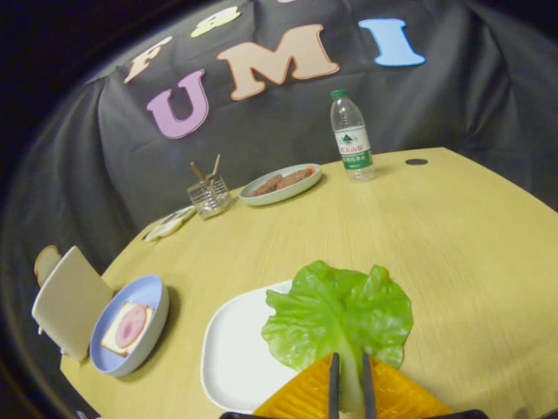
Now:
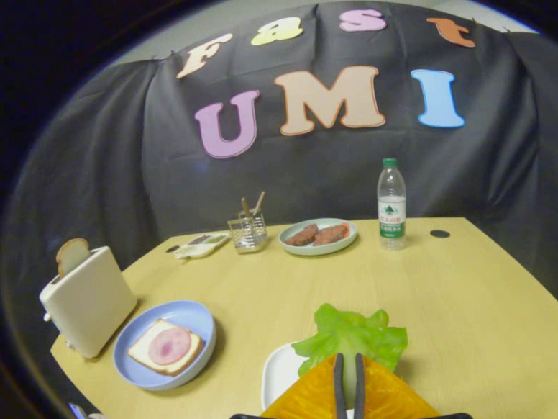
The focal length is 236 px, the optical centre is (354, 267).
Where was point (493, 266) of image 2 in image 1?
[481, 186]
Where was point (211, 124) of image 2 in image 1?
[163, 111]
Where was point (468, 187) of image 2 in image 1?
[442, 119]
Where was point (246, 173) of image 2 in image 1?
[205, 145]
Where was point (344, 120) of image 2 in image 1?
[296, 74]
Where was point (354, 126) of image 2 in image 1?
[307, 77]
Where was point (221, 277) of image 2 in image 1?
[185, 247]
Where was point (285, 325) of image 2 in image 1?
[238, 277]
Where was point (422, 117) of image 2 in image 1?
[378, 59]
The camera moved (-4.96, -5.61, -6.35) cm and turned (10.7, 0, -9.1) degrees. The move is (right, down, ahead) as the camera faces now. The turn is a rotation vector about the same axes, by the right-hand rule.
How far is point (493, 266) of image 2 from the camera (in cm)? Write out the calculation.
Match in image 1: (481, 186)
Lens distortion: too large to triangulate
Estimated depth ≈ 44.8 cm
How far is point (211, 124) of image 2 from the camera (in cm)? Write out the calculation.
Match in image 1: (163, 111)
Lens distortion: too large to triangulate
Estimated depth ≈ 67.2 cm
